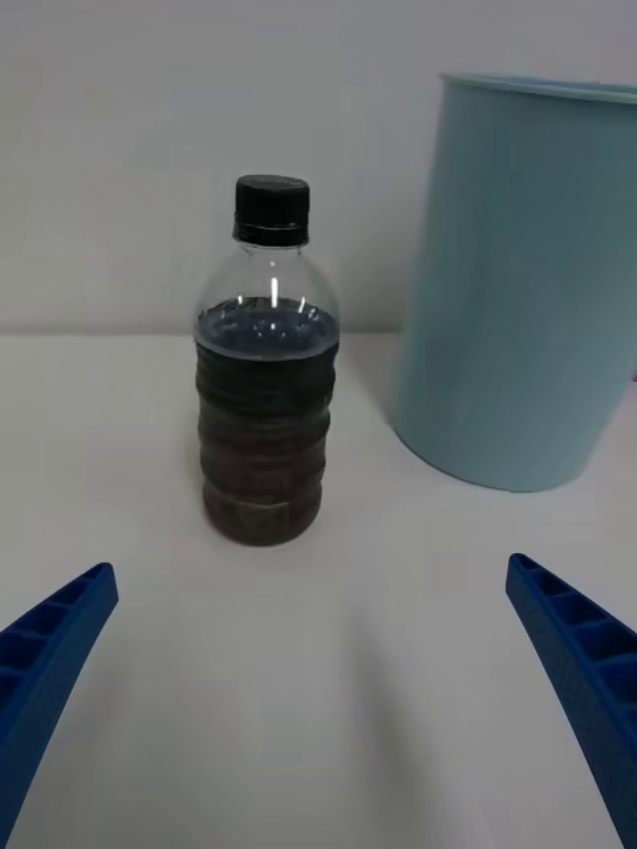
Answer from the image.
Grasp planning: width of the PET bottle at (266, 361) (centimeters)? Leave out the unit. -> 6.3
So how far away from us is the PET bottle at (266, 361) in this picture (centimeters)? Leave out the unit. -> 22.0
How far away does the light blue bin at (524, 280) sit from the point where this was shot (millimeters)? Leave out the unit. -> 261
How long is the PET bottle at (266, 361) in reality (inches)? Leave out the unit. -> 7.2
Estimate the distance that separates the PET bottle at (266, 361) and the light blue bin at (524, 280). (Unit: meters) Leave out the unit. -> 0.140
